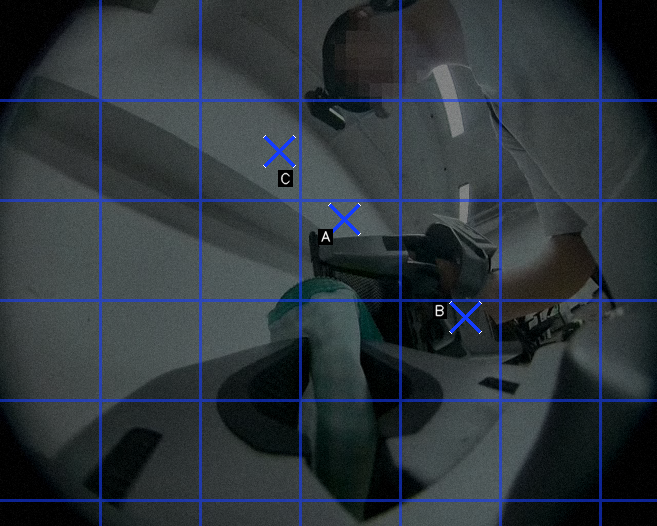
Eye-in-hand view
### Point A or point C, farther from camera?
point A

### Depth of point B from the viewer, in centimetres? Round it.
8 centimeters

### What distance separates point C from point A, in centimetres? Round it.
51 centimeters

